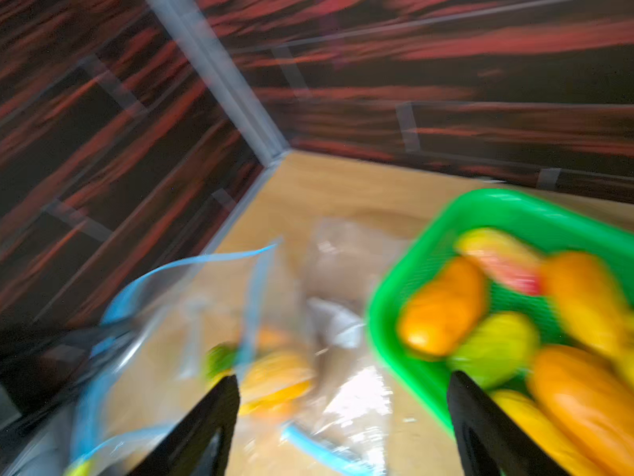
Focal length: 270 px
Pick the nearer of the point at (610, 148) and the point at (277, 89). the point at (610, 148)
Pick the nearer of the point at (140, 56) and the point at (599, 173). the point at (599, 173)
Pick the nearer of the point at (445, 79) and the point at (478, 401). the point at (478, 401)
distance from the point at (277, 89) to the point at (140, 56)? 27.7 centimeters
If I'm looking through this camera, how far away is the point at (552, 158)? 36.8 centimeters
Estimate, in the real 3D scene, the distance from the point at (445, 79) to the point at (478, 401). 41.6 centimeters
